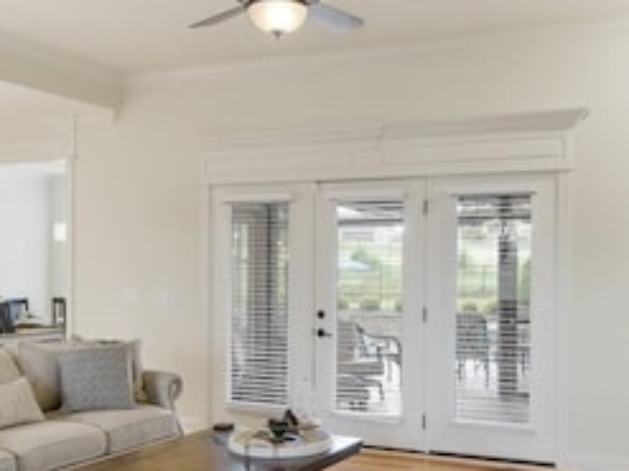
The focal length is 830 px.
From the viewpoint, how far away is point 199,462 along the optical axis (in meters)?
3.73

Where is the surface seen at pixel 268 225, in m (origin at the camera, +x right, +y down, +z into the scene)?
(-0.35, -0.07, 6.52)

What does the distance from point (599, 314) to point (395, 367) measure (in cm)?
150

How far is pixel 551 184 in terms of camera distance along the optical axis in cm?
550

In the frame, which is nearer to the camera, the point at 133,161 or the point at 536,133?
the point at 536,133

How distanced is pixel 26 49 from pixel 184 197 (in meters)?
1.57

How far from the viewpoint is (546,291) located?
5.45m

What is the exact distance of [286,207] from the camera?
645cm

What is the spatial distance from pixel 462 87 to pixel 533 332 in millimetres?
1754

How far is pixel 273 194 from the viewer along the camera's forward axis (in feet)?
21.2

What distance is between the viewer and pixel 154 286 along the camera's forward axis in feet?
22.7

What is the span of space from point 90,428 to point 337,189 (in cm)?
261

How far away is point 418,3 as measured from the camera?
202 inches

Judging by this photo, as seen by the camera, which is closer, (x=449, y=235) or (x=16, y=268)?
(x=449, y=235)

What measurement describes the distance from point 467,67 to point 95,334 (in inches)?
150

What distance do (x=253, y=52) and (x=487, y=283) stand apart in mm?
2434

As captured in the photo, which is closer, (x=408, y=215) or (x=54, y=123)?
(x=408, y=215)

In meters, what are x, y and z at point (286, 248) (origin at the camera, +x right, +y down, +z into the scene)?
(-0.21, 0.11, 6.43)

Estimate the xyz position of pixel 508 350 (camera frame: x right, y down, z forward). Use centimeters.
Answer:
(132, 79, 558)

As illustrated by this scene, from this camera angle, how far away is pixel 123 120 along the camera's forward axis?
7102 millimetres

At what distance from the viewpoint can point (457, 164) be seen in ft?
18.9

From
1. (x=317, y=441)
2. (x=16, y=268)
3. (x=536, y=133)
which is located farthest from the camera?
(x=16, y=268)

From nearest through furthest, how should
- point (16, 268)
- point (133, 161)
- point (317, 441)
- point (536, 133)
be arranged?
point (317, 441) < point (536, 133) < point (133, 161) < point (16, 268)
